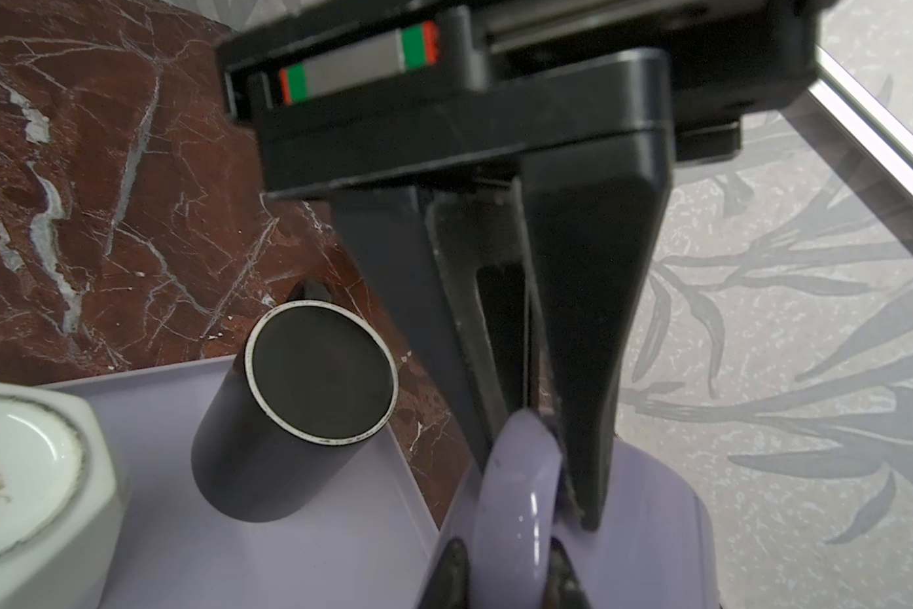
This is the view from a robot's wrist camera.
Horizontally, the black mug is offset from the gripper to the left.
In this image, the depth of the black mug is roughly 0.210 m.
